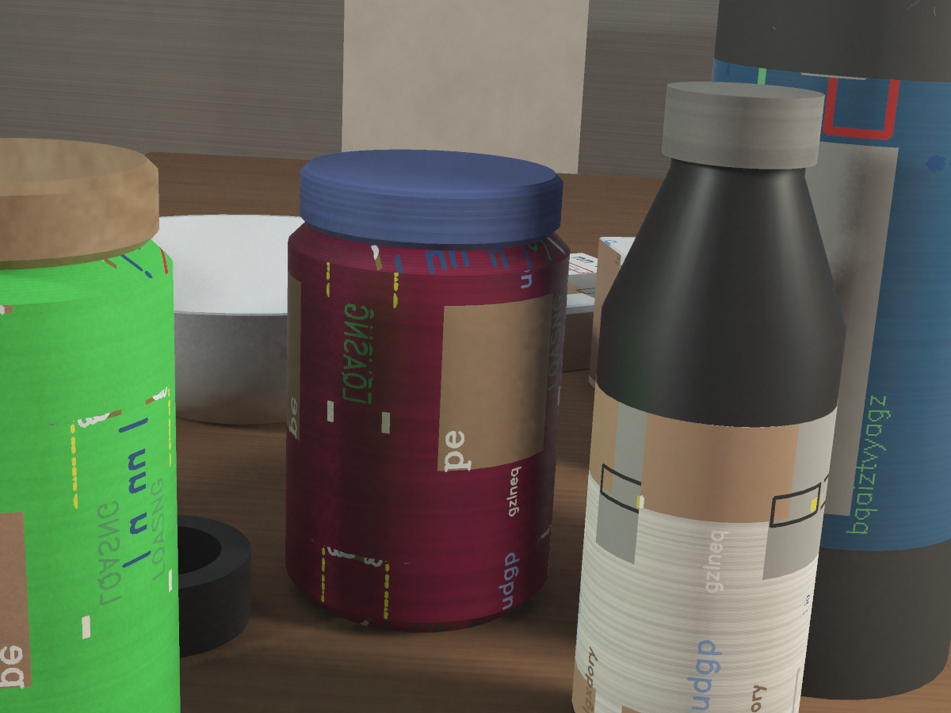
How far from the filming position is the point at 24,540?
24.3 centimetres

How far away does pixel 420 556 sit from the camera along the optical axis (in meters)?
0.349

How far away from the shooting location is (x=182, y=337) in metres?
0.455

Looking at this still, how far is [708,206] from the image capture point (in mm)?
259

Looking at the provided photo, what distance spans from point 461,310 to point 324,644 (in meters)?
0.094

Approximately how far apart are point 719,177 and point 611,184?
0.838m

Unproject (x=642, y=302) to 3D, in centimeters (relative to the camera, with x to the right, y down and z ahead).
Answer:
(3.2, -1.0, 26.4)

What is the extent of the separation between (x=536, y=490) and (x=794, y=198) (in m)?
0.129

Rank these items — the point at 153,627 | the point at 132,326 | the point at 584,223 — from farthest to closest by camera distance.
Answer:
the point at 584,223 > the point at 153,627 > the point at 132,326

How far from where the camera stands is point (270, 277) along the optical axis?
1.997 feet

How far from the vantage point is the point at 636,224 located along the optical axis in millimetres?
929

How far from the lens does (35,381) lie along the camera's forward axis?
9.30 inches

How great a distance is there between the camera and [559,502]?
452mm

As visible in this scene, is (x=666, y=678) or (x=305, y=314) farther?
(x=305, y=314)

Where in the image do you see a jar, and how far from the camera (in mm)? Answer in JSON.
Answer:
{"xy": [423, 385], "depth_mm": 336}

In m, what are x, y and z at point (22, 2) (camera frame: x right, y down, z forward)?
(-0.963, -0.753, 2.931)

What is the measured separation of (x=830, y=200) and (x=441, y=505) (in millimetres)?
120

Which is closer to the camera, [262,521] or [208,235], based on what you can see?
[262,521]
